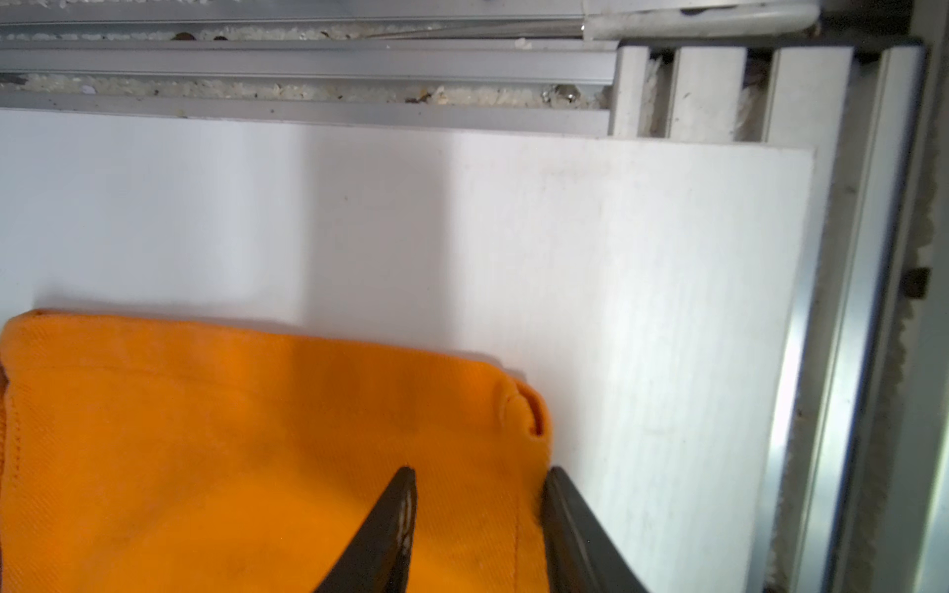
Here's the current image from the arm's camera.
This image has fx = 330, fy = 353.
Query: Exercise: find the lateral displacement from the fingertips to the orange cloth at pixel <205, 451>.
Result: Roughly 10.1 centimetres to the left for the orange cloth at pixel <205, 451>.
Query: Please estimate how far the orange cloth at pixel <205, 451> lies ahead of the gripper tips along its pointing axis.
Result: The orange cloth at pixel <205, 451> is 2.2 centimetres ahead.
